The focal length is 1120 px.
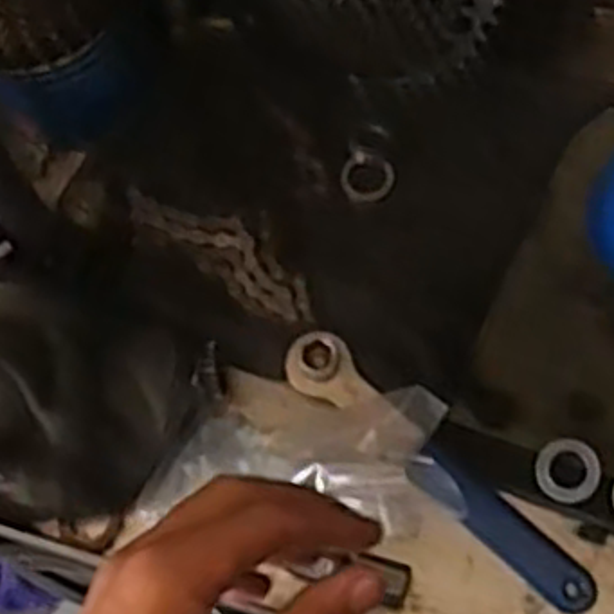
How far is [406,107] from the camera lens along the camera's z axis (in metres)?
0.637

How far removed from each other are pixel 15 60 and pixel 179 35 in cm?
12.9

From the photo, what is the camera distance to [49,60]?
580 mm

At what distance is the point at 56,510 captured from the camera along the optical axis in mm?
589

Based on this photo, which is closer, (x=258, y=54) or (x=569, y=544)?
(x=569, y=544)

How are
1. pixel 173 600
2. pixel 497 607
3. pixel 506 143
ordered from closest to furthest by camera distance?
pixel 173 600, pixel 497 607, pixel 506 143

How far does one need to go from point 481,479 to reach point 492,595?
0.057m

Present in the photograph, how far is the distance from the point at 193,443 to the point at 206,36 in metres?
0.246

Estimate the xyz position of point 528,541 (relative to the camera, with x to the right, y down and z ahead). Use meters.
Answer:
(0.112, 0.118, 0.558)

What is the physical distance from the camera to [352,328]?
591 mm

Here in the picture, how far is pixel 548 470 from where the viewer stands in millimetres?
559

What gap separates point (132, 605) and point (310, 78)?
36.7cm

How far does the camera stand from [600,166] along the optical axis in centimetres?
61.4

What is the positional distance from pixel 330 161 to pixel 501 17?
0.132m

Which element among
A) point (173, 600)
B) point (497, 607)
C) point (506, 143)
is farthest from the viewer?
point (506, 143)

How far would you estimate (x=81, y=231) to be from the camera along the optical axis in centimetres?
64.0

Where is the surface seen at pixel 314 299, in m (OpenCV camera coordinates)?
(0.004, -0.004, 0.610)

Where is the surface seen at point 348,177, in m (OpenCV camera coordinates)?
(0.024, -0.075, 0.641)

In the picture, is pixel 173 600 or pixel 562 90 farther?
pixel 562 90

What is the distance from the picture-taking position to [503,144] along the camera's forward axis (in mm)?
611

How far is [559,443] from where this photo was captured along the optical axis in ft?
1.846

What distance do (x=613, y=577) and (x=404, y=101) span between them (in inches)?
11.19

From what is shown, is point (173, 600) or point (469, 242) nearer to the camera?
point (173, 600)
